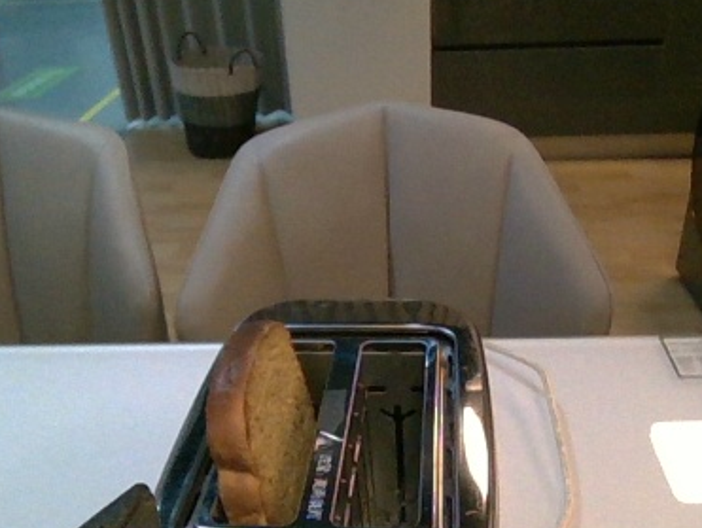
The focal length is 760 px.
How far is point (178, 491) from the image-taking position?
330 millimetres

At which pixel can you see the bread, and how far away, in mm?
(258, 424), 332 mm

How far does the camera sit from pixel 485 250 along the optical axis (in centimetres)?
91.1

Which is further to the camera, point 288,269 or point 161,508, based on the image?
point 288,269

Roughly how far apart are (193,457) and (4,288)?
75.9cm

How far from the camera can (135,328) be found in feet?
2.927

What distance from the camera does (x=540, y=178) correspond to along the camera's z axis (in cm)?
89.0

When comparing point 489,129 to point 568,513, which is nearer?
point 568,513

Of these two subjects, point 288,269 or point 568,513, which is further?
point 288,269

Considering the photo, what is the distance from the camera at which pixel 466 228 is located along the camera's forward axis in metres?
0.916

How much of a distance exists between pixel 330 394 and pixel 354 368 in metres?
0.028

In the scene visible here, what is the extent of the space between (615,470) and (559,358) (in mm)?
164

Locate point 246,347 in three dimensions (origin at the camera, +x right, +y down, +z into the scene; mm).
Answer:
(-49, 40, 358)

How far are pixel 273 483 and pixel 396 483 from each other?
14.3 cm

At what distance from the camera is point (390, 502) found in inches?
18.00

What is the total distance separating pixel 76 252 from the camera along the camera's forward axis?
3.151ft

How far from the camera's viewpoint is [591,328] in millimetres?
826

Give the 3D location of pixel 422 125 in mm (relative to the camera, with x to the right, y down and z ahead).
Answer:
(88, -165, 929)
